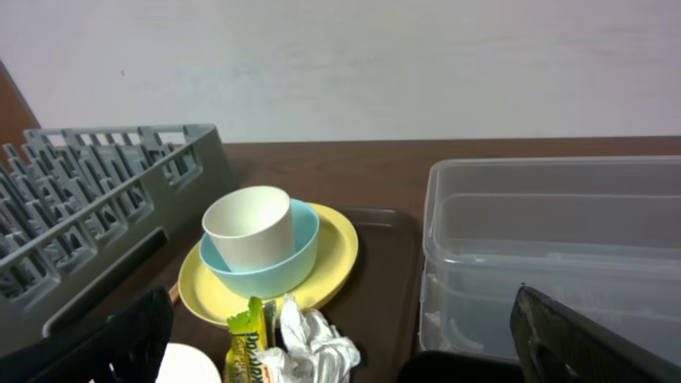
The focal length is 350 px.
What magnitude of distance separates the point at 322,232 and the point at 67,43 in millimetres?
706

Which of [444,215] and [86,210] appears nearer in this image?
[444,215]

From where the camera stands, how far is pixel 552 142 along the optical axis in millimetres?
520

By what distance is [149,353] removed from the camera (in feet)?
0.282

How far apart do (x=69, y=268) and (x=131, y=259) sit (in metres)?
0.058

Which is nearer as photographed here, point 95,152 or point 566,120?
point 566,120

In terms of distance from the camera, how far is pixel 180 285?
33.0 centimetres

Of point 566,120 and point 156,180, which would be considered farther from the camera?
point 566,120

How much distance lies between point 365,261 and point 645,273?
22.1 cm

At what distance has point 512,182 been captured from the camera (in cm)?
29.6

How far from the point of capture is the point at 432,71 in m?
0.531

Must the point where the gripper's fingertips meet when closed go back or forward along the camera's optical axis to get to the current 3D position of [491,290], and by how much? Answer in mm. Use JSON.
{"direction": "forward", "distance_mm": 118}

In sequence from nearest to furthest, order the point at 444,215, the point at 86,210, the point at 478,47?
1. the point at 444,215
2. the point at 86,210
3. the point at 478,47

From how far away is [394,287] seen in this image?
0.317 meters

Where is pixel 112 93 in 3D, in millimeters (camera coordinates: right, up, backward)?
(-482, 208, -733)

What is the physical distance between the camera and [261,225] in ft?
1.064

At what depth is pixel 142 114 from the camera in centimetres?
74.2

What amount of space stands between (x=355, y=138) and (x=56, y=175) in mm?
524

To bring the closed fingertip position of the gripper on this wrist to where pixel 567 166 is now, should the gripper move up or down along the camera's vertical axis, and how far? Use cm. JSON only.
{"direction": "up", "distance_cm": 5.4}

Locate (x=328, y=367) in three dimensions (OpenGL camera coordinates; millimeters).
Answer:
(-6, -122, -237)

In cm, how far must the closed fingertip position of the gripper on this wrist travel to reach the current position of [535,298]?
5.1

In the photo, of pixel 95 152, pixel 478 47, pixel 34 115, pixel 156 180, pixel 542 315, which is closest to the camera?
pixel 542 315

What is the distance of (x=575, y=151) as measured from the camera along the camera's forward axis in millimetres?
486

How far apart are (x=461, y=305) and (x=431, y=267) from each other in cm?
3.8

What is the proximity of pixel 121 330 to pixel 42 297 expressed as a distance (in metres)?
0.309

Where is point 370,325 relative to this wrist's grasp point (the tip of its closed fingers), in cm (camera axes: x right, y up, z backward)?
(2.8, -7.7, -19.2)

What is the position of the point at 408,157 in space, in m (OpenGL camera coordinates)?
(0.110, 0.050, -0.539)
